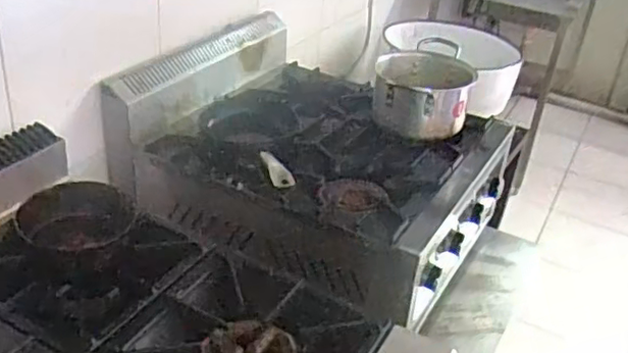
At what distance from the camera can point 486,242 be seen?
5.842 ft

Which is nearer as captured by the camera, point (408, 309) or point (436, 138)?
point (408, 309)

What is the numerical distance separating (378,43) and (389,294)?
142.2 cm

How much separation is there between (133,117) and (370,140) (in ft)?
1.616

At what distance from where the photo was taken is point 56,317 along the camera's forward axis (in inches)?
34.98

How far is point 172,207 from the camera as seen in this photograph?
1.378m

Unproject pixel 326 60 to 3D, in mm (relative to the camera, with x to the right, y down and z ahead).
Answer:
(42, -383, 2218)

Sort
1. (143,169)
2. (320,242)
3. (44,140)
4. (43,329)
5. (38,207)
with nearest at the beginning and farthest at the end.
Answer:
1. (43,329)
2. (38,207)
3. (44,140)
4. (320,242)
5. (143,169)

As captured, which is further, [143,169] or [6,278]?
[143,169]

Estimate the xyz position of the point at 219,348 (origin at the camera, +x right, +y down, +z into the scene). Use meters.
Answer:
(-0.129, 0.235, 0.913)

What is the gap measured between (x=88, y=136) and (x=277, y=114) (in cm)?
39.2

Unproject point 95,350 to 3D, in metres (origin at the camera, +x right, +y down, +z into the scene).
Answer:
(-0.281, 0.223, 0.856)

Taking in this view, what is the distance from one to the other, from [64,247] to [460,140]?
86.5 centimetres

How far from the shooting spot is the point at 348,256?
121.9cm

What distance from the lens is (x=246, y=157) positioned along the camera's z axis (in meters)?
1.354

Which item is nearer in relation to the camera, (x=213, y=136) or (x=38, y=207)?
(x=38, y=207)

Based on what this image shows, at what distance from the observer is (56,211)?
99.4 cm

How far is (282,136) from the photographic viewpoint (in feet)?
4.577

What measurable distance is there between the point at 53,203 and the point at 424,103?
75.3 cm

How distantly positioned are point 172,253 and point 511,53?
1560 mm

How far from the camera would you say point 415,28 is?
2426mm

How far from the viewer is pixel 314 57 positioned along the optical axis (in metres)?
2.113

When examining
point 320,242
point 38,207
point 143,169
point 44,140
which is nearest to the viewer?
point 38,207
